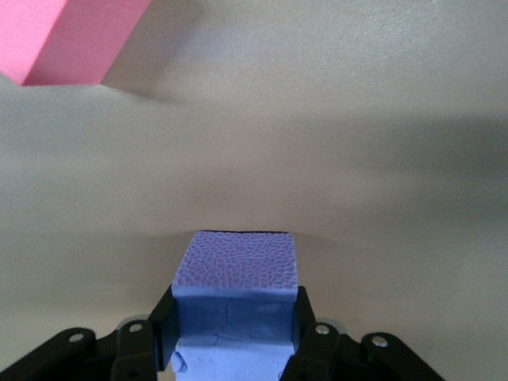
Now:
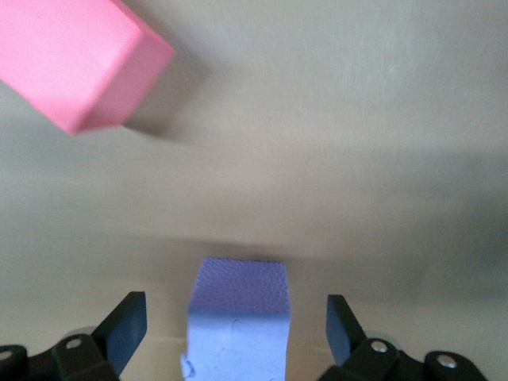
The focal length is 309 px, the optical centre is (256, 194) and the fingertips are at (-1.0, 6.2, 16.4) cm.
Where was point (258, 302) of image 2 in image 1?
[257, 277]
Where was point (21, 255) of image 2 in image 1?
out of view
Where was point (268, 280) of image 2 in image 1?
[271, 253]
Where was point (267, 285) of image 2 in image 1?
[269, 258]
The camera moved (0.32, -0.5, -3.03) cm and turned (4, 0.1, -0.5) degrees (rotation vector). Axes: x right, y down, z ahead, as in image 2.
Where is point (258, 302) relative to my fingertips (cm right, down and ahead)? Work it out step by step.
Match in image 1: (257, 277)
Lens distortion: small
Corrected for the turn = (257, 277) rotated by (-4, -0.1, 0.5) degrees = (256, 301)
Disparity in x = 256 − 258 = -2 px, too small to triangulate
Depth ≈ 17.8 cm
Right of the camera = (x − centre x) × depth ÷ focal length = (258 − 256) × 17.8 ÷ 309 = 0.1 cm
Down from the camera = (y − centre y) × depth ÷ focal length = (302 − 194) × 17.8 ÷ 309 = 6.2 cm
Offset = (right, down, depth) − fingertips = (0.1, 6.2, 17.8) − (-1.0, 6.2, 16.4) = (1.1, 0.0, 1.4) cm
Between the fingers? maybe
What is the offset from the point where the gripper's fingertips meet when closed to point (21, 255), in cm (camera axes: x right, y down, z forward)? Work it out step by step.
Match in image 1: out of view, so can't triangulate
Depth ≈ 22.6 cm
Right of the camera ≈ -17.5 cm
Down from the camera ≈ 4.5 cm
Offset = (right, down, depth) − fingertips = (-17.5, 4.5, 22.6) − (-1.0, 6.2, 16.4) = (-16.5, -1.7, 6.2) cm
Between the fingers? no
